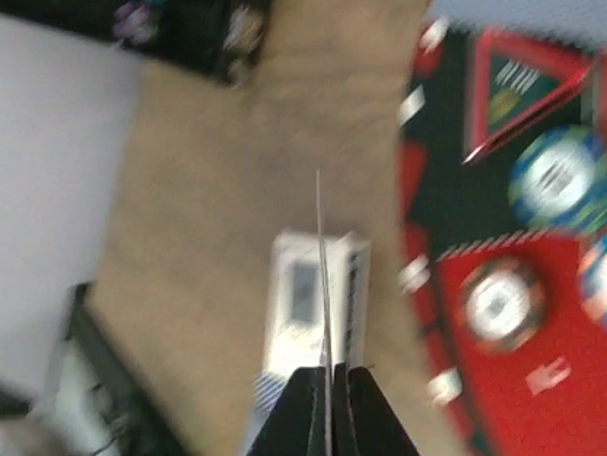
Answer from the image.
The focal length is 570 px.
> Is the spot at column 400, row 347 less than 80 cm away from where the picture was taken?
Yes.
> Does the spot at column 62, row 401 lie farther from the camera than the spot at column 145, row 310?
Yes.
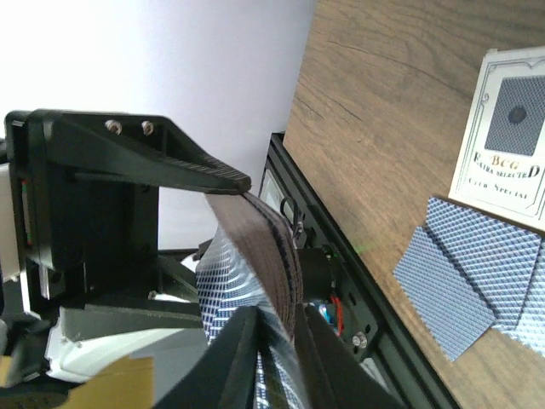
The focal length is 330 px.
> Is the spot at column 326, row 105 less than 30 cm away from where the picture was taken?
No.
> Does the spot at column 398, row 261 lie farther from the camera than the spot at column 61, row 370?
No.
